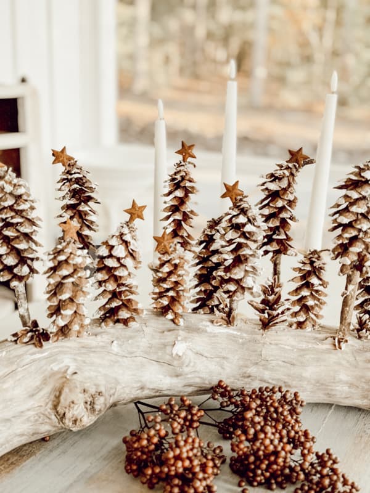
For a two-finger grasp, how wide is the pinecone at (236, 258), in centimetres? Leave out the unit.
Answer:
5
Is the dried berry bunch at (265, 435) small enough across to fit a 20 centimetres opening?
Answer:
yes
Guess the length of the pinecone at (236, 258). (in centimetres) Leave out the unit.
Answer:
13
